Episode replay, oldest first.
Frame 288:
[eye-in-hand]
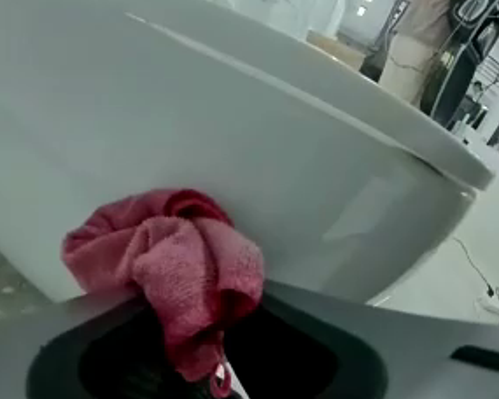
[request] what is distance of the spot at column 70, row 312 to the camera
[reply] Its depth is about 0.065 m.
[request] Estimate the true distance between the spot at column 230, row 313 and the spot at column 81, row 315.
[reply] Roughly 0.048 m.
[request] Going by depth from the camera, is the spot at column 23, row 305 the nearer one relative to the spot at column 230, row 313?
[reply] No.
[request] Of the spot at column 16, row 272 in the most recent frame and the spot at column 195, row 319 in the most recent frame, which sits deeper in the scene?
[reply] The spot at column 16, row 272 in the most recent frame is the more distant one.
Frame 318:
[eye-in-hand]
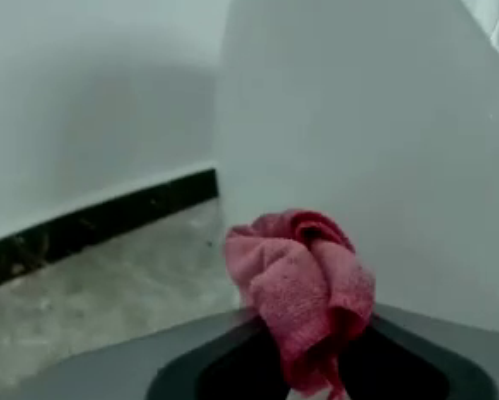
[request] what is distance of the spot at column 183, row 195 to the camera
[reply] Estimated at 0.591 m.
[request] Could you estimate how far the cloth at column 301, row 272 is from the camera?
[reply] Somewhere near 0.090 m.
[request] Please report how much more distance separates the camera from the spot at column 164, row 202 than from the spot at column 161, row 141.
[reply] 0.076 m more distance.
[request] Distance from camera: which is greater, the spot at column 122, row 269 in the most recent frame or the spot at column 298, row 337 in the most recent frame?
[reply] It would be the spot at column 122, row 269 in the most recent frame.
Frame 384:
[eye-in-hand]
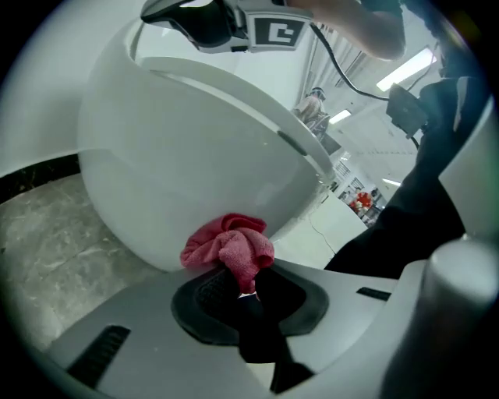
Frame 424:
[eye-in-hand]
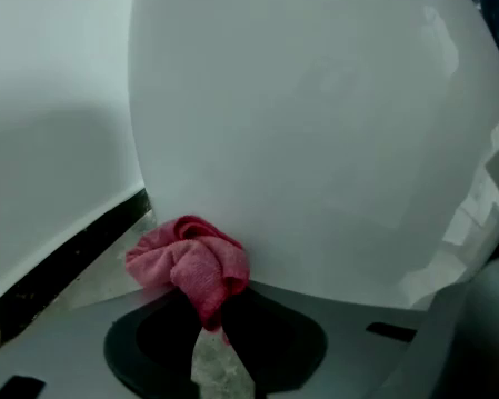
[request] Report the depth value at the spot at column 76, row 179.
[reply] Somewhere near 0.195 m.
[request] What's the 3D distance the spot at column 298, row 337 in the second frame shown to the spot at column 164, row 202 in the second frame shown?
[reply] 0.525 m
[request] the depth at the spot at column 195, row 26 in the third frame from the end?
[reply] It's roughly 0.399 m from the lens.
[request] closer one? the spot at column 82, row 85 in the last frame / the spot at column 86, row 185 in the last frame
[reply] The spot at column 82, row 85 in the last frame.
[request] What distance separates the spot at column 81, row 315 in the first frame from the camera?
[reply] The spot at column 81, row 315 in the first frame sits about 0.064 m away.
